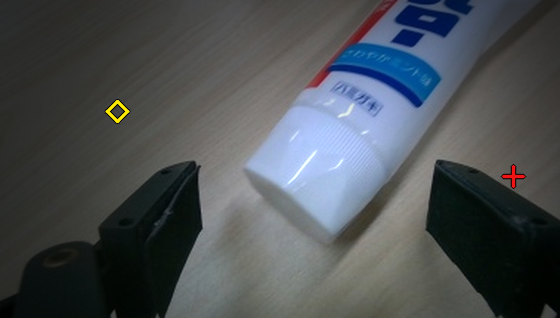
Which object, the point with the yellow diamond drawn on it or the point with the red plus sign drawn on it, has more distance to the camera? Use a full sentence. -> Between the point with the red plus sign drawn on it and the point with the yellow diamond drawn on it, the one that lies farther from the camera is the point with the yellow diamond drawn on it.
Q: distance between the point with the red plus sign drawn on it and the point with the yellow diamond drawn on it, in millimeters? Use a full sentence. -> Measured in 3D, the distance from the point with the red plus sign drawn on it to the point with the yellow diamond drawn on it is 170 mm.
